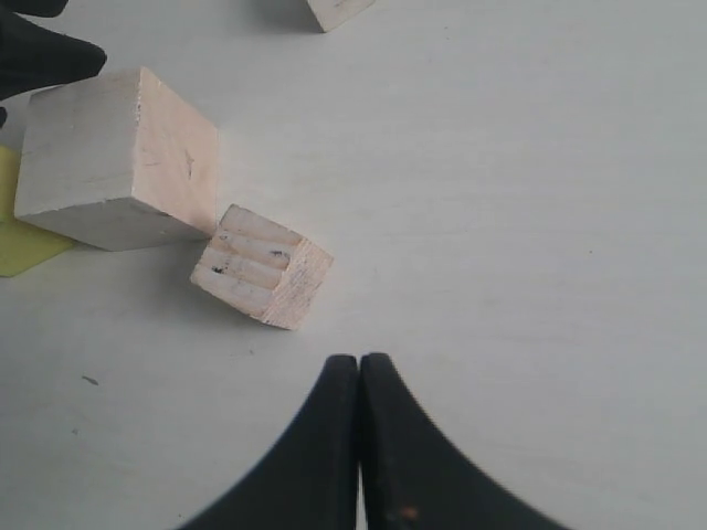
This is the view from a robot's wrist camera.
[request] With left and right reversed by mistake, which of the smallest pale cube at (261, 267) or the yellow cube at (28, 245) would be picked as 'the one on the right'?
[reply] The yellow cube.
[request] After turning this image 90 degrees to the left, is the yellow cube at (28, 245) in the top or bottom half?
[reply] Bottom.
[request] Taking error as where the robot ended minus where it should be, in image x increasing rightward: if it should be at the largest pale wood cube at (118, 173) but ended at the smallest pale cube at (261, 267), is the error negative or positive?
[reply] Positive.
